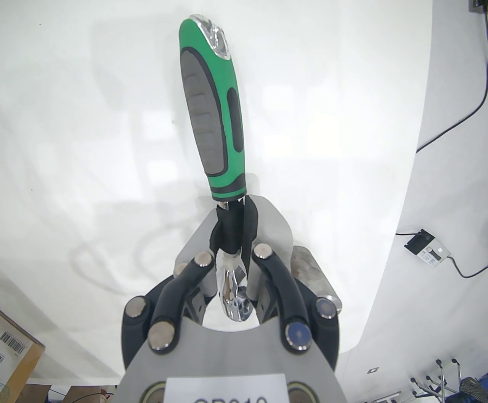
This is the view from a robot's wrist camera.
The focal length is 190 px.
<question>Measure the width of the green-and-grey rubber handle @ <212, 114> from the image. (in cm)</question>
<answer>2.6 cm or so.</answer>
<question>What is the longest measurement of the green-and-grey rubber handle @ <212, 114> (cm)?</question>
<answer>Maybe 8.7 cm.</answer>
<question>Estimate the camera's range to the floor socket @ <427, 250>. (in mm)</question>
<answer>Around 898 mm.</answer>
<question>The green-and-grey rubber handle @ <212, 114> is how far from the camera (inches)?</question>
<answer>The green-and-grey rubber handle @ <212, 114> sits about 3.4 in away.</answer>
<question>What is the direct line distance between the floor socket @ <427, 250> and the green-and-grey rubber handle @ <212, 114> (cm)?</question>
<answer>Roughly 133.5 cm.</answer>
